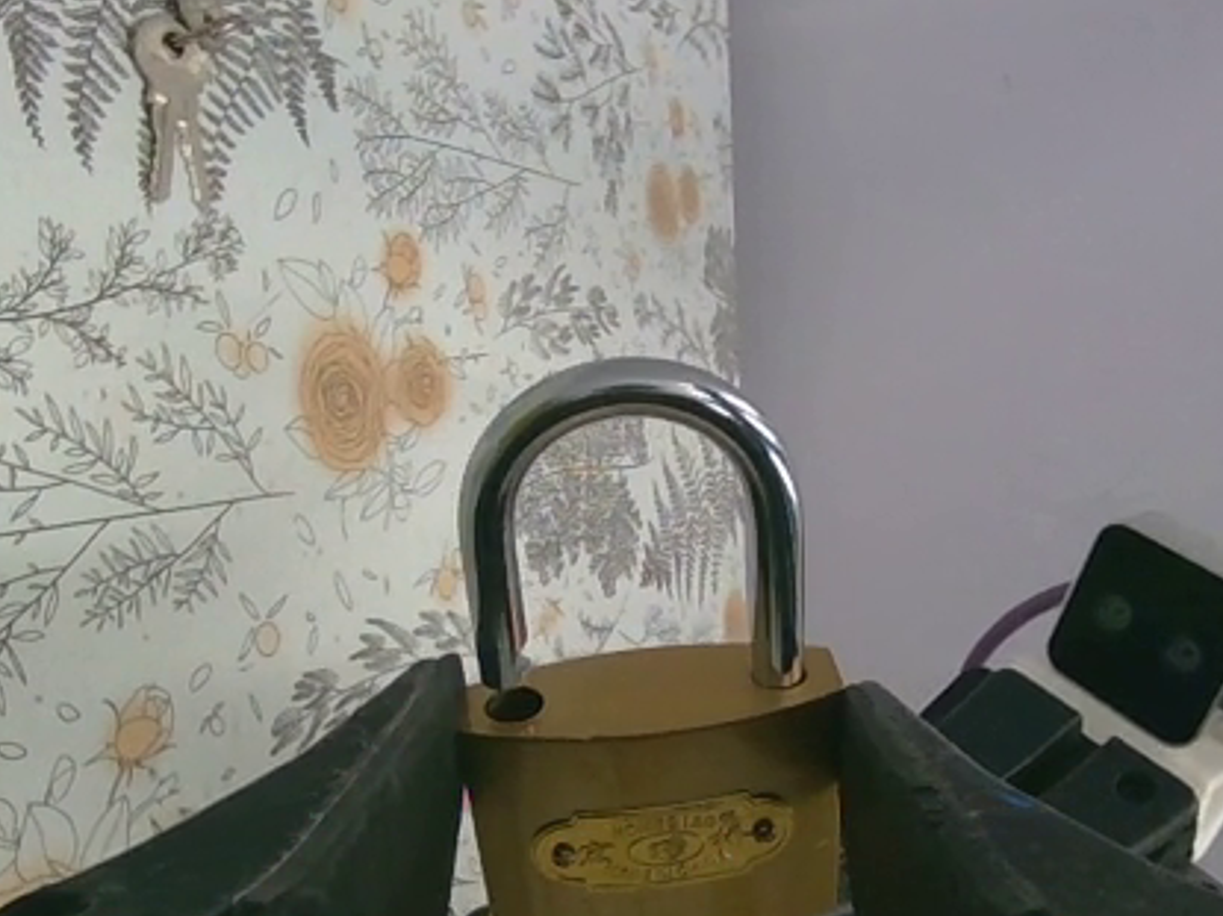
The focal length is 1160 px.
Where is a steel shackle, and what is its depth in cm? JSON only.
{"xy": [605, 390], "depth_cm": 12.2}
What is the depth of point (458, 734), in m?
0.14
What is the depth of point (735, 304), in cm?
67.8
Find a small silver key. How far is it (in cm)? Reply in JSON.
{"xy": [172, 66], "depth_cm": 28.0}
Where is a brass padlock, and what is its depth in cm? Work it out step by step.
Pixel: (649, 781)
Edge pixels: (478, 658), (832, 658)
Size in pixels = 832 - 478 = 354 px
Physical size: about 4.5 cm
Distance from the camera = focal length * physical size / size in pixels = 1160 * 4.5 / 354 = 14.7 cm
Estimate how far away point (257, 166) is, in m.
0.31
